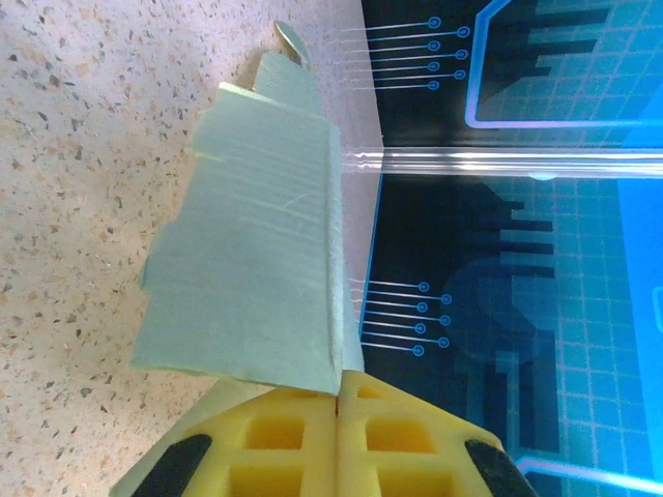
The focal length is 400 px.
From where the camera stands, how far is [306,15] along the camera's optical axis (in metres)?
0.310

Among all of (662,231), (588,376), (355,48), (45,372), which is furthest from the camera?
(662,231)

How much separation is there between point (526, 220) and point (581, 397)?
0.299 m

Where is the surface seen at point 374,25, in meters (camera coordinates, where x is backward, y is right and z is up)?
(-0.559, 0.060, 0.311)

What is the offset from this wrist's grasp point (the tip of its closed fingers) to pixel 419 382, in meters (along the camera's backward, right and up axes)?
(-0.547, 0.138, -0.180)

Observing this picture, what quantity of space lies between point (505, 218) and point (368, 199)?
0.912ft

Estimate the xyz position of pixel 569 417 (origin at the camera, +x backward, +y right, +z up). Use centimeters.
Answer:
(-57.9, 34.5, -24.6)

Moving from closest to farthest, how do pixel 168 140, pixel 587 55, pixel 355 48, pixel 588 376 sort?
pixel 168 140, pixel 355 48, pixel 587 55, pixel 588 376

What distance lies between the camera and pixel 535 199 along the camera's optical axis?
2.389ft

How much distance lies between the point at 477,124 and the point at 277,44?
1.753ft

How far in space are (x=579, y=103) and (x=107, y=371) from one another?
2.386 ft

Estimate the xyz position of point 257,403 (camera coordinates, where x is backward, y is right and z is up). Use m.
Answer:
(-0.074, -0.014, -0.029)

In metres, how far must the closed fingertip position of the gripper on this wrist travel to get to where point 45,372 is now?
0.090

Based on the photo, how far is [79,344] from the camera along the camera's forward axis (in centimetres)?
13.0

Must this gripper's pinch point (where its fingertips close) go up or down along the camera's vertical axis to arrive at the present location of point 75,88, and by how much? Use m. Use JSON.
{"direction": "up", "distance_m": 0.083}

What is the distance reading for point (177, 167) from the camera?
0.173 meters

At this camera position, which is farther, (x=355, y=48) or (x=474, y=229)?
(x=474, y=229)

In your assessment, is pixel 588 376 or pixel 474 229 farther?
pixel 474 229

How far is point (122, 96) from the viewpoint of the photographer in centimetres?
14.1

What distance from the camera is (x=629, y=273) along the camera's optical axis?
64.4 cm

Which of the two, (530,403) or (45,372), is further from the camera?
(530,403)

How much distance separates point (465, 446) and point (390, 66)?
2.110 ft

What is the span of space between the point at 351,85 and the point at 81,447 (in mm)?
433

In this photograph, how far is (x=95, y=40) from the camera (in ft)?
0.421

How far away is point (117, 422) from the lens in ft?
0.486

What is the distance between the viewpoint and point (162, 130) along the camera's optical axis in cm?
16.2

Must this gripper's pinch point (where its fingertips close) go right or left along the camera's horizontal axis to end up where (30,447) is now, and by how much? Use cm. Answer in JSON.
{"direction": "left", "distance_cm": 8.9}
